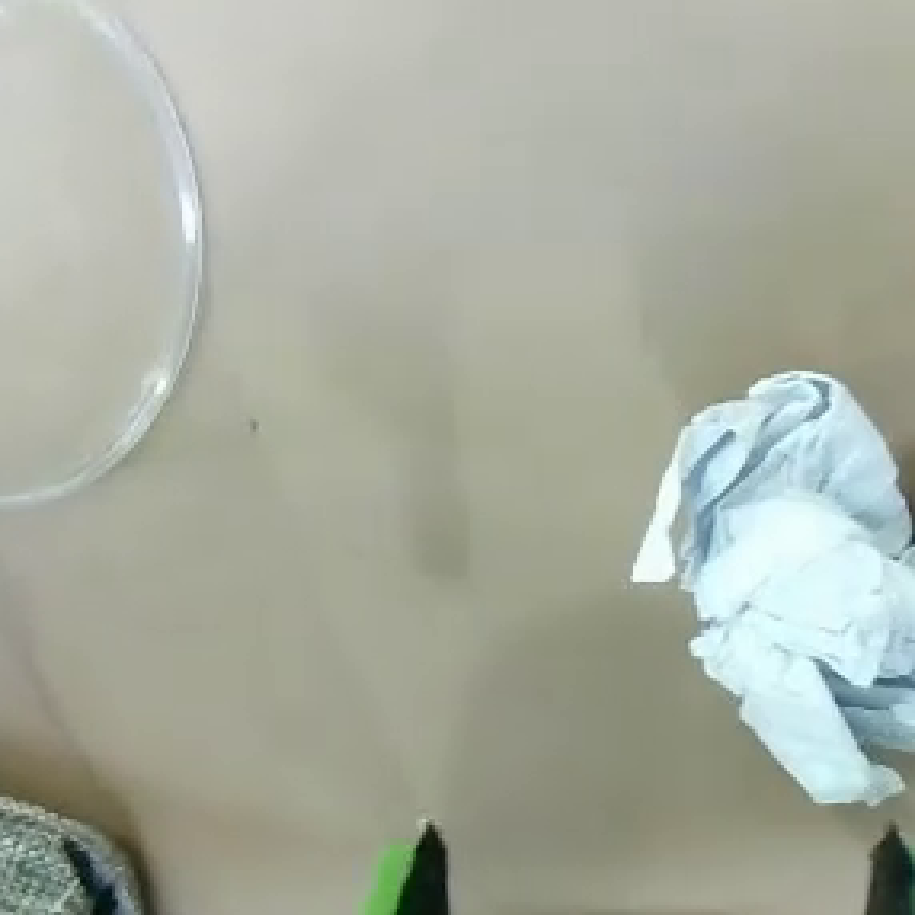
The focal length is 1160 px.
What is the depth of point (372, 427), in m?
0.160
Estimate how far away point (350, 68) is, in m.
0.141
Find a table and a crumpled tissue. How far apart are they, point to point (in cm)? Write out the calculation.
Table: at (523, 219), depth ≈ 14.9 cm
Crumpled tissue: at (878, 587), depth ≈ 14.9 cm
Difference across the image ≈ 6.8 cm
Depth difference = 14.9 − 14.9 = 0.0 cm
Straight-line distance = √(difference across the image² + depth difference²) = √(6.8² + 0.0²) = 6.8 cm
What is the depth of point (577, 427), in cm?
16.0
